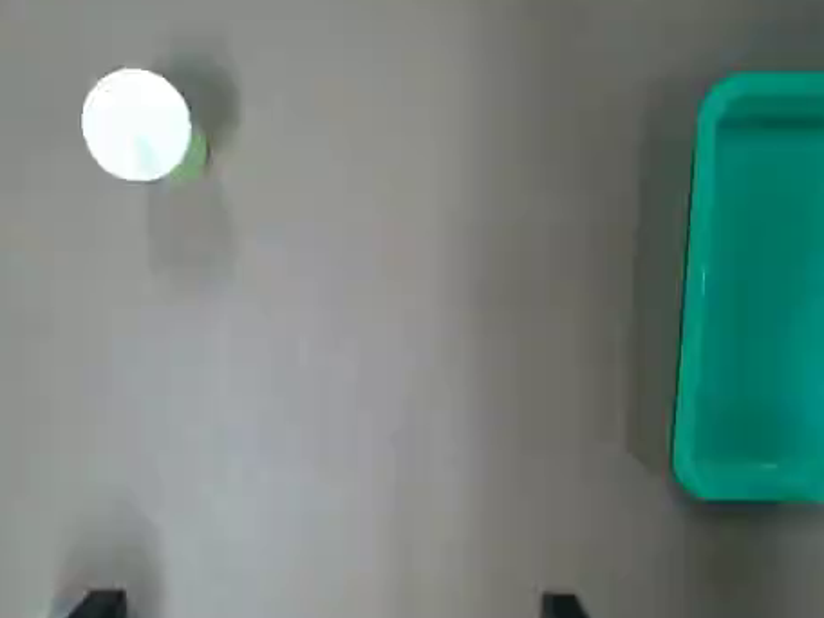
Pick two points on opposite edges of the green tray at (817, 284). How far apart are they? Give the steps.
True size ~ 32.1 cm
Opposite edges: (805, 71), (805, 501)
Size in pixels = 501 - 71 = 430 px
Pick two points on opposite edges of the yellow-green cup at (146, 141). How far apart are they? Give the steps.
True size ~ 7.5 cm
Opposite edges: (146, 69), (146, 183)
Size in pixels = 183 - 69 = 114 px
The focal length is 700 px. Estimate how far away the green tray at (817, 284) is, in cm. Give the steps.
Depth = focal length * true size / size in pixels = 700 * 32.1 / 430 = 52.3 cm
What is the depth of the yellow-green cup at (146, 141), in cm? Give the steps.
Depth = focal length * true size / size in pixels = 700 * 7.5 / 114 = 46.1 cm
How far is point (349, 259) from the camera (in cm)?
56.9
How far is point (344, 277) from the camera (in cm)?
57.0
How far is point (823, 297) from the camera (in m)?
0.546
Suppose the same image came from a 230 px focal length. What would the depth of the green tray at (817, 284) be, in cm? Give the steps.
Depth = focal length * true size / size in pixels = 230 * 32.1 / 430 = 17.2 cm
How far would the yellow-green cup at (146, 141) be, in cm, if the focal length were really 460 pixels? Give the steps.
Depth = focal length * true size / size in pixels = 460 * 7.5 / 114 = 30.3 cm
